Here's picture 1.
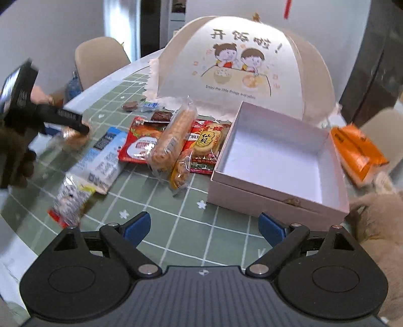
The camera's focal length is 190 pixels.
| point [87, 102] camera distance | 43.9 centimeters |
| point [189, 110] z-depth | 34.6 centimeters |
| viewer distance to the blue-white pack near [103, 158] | 28.2 centimeters |
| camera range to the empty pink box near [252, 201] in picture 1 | 23.2 centimeters |
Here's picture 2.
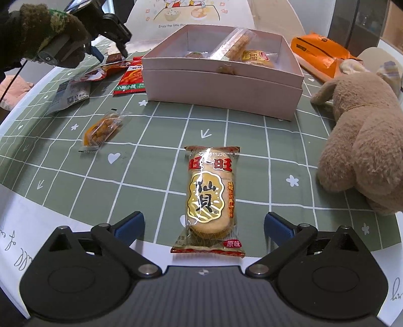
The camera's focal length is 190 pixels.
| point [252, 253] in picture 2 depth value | 13.6 centimeters |
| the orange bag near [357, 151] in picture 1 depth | 31.0 centimeters |
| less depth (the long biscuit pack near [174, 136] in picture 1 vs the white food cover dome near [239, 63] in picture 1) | The long biscuit pack |
